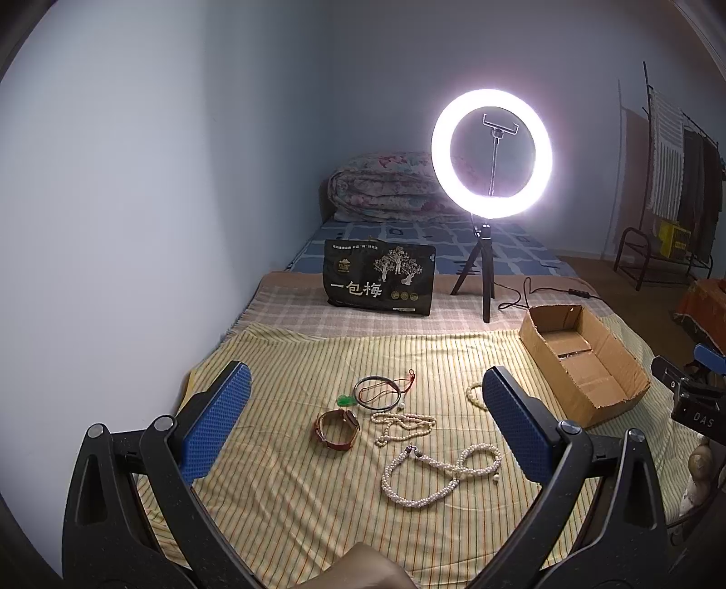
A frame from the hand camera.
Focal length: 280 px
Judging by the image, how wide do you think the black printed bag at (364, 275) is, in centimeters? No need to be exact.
14 centimeters
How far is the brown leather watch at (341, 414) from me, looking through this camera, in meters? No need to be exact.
0.36 meters
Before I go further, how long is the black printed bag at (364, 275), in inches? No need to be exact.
9 inches
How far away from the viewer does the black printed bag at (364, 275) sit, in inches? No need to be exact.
23 inches
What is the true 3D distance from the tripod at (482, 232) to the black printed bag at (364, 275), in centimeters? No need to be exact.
27 centimeters
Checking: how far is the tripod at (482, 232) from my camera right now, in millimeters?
541 millimeters
